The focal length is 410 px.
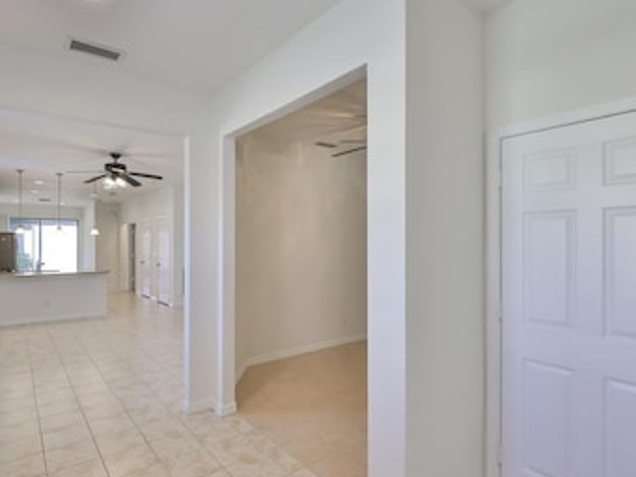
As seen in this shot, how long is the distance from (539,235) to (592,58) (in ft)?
2.83

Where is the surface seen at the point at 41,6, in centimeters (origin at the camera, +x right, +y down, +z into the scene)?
(-151, -127, 214)

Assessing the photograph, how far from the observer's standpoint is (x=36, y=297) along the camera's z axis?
697 centimetres

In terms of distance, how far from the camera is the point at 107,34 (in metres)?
2.47

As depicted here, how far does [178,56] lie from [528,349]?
2.83 m

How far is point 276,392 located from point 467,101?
3.07 metres

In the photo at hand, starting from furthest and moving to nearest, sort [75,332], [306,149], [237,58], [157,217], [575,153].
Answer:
[157,217] > [75,332] > [306,149] > [237,58] > [575,153]

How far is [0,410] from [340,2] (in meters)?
4.14

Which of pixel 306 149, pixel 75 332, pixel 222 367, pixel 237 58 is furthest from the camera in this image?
pixel 75 332

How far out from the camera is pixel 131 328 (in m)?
6.68

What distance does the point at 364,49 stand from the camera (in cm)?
201

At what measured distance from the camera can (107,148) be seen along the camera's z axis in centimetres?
487

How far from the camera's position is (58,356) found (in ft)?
16.8

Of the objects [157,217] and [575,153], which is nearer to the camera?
[575,153]

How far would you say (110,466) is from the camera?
2683mm

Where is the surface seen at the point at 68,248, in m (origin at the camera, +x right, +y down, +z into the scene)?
(-7.71, 0.24, 12.58)

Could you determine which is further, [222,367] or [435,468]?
[222,367]

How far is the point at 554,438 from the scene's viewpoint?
2094 millimetres

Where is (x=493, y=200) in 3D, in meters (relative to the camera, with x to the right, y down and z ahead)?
(0.96, -0.22, 2.25)

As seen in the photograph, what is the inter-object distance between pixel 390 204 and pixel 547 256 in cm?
87

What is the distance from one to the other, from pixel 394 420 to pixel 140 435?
6.91ft

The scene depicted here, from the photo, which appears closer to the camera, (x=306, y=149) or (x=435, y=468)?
(x=435, y=468)

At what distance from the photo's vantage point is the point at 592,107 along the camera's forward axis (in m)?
1.88
